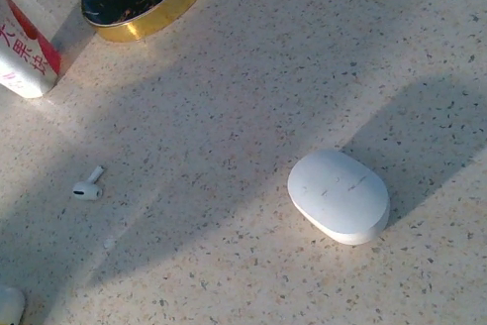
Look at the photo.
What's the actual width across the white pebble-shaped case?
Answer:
~0.042 metres
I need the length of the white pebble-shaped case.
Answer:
~0.059 metres
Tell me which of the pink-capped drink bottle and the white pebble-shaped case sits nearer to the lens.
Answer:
The white pebble-shaped case
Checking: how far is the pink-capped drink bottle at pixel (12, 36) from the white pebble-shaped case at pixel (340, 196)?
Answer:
~0.346 metres
